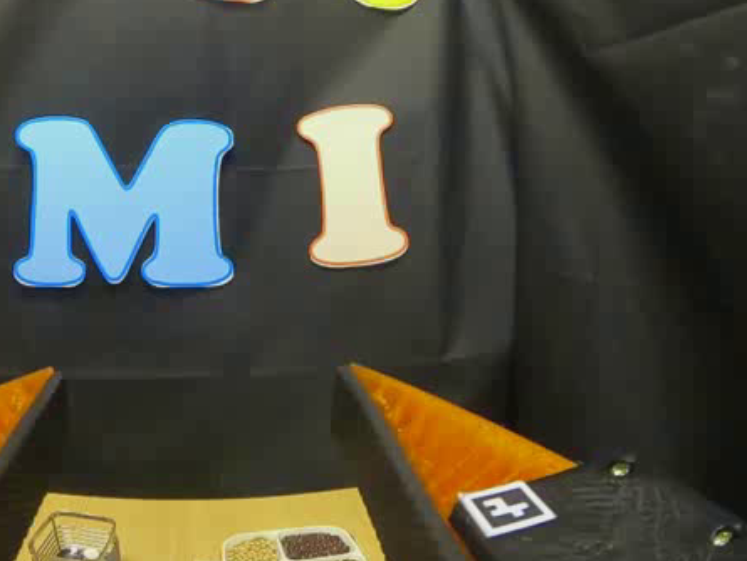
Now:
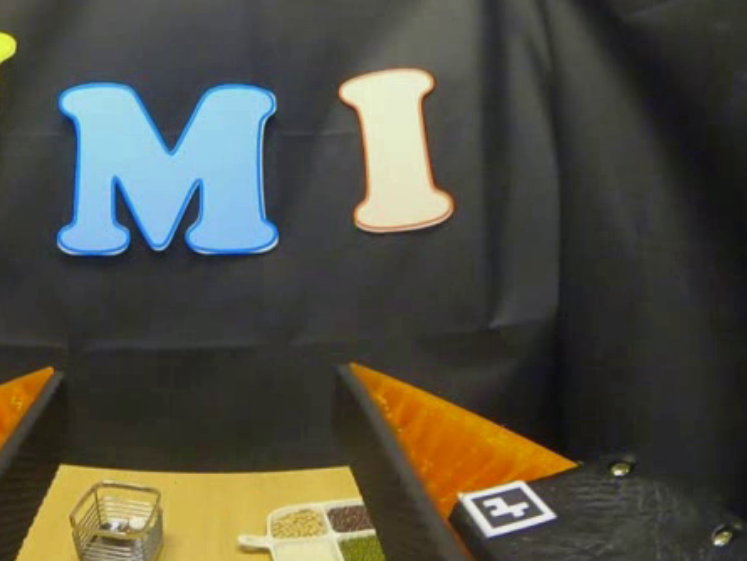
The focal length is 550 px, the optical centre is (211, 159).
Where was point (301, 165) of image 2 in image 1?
[257, 200]
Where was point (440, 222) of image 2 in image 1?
[395, 258]
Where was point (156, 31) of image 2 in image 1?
[115, 62]
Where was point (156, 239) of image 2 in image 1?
[112, 272]
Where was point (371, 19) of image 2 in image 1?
[332, 52]
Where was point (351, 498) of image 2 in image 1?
[306, 524]
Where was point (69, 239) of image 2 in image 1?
[26, 271]
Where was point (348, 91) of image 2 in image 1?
[306, 126]
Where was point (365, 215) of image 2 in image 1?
[320, 251]
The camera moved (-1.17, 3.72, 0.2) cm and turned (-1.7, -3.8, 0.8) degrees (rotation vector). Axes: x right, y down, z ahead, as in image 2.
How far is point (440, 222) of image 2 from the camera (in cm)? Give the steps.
In image 1: (395, 258)
Lens distortion: too large to triangulate
Depth ≈ 82.9 cm
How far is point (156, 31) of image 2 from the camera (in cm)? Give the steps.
In image 1: (115, 62)
Lens distortion: too large to triangulate
Depth ≈ 87.7 cm
